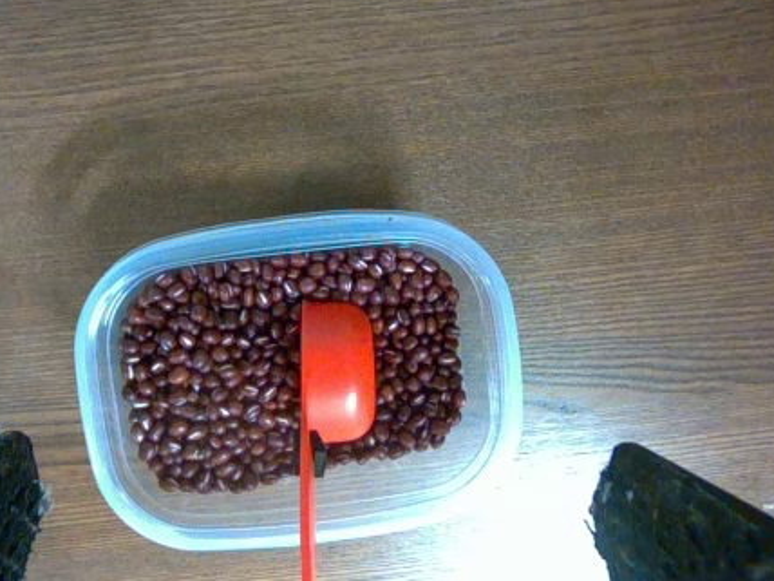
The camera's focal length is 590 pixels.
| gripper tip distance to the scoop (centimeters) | 12.6 |
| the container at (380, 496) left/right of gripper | right |
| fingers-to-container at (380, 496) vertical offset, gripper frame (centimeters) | down: 10.8 |
